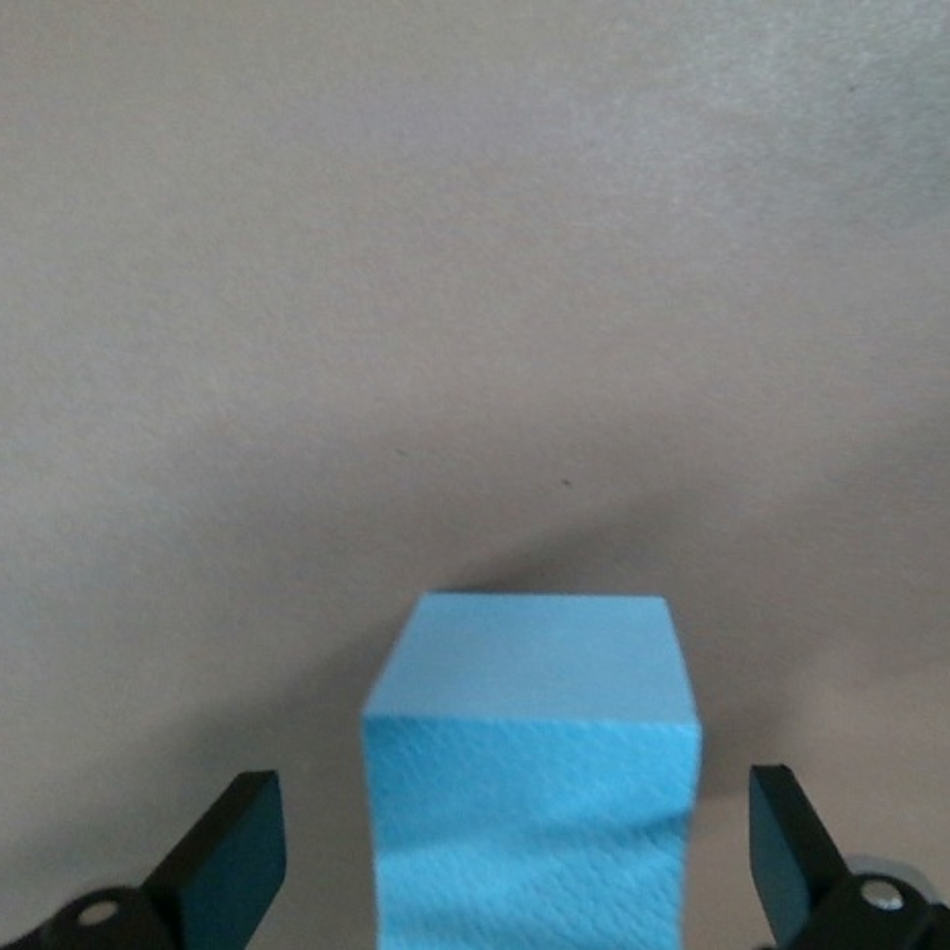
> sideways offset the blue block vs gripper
Right 0.2 in.
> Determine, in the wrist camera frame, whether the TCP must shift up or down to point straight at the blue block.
Up.
